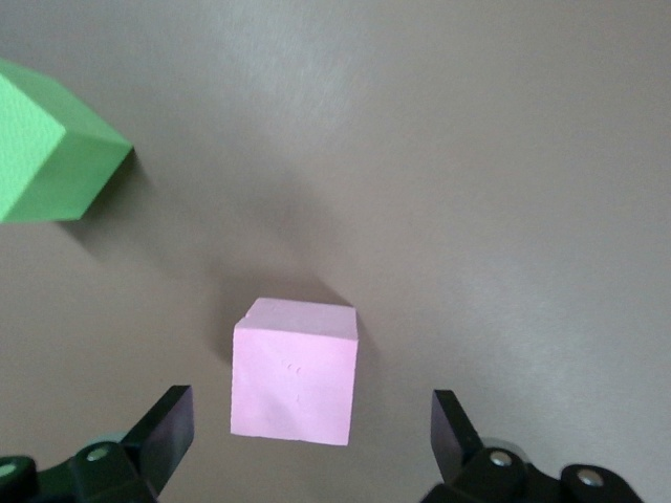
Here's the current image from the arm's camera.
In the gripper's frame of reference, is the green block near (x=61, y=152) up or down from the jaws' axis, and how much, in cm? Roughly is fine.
The TCP, moving up or down in the gripper frame to center on the green block near (x=61, y=152), needs to go 11 cm up.
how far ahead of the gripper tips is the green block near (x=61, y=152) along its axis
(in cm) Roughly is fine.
Along where the gripper points, the separation between its tips and the green block near (x=61, y=152) is 5 cm.
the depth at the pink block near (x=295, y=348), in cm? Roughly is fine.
The z-distance from the camera to the pink block near (x=295, y=348) is 20 cm.
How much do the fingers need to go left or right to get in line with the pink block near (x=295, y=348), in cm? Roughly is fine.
Measured left/right from the fingertips, the pink block near (x=295, y=348) sits 1 cm to the left.
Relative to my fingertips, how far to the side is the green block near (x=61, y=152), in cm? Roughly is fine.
I need to move sideways to line up with the green block near (x=61, y=152), and the move is 13 cm to the left.
